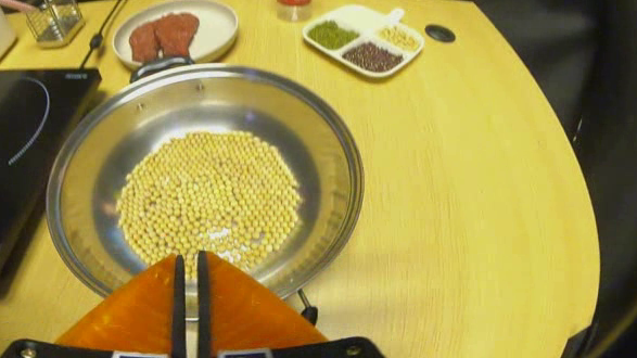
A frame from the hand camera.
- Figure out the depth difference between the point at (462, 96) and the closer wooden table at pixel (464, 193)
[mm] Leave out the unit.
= 86
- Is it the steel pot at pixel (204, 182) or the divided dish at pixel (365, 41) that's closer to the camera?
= steel pot
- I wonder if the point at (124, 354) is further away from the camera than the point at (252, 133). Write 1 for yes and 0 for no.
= 0
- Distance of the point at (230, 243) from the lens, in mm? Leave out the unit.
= 298
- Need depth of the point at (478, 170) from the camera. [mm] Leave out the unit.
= 377
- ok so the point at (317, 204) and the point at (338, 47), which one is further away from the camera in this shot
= point at (338, 47)
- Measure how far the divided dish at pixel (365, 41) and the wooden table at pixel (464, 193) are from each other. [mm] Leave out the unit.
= 285
